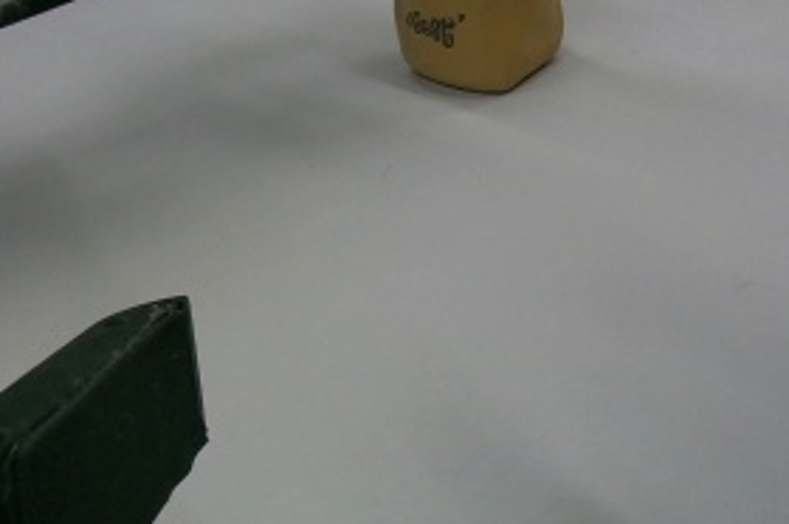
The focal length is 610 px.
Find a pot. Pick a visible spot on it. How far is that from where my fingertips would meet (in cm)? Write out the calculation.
Where the fingertips would meet: pixel (489, 311), depth: about 11.2 cm
Pot: pixel (480, 15), depth: about 27.1 cm
Forward = object depth - fingertip depth = 27.1 - 11.2 = 15.9 cm
Right of the fingertips: about 0.9 cm
Down from the fingertips: about -12.2 cm
Straight-line distance = sqrt(forward^2 + right^2 + down^2) = sqrt(15.9^2 + 0.9^2 + (-12.2)^2) = 20.1 cm
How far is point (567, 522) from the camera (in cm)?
14.5
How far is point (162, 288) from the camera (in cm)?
23.1
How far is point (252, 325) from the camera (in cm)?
21.0
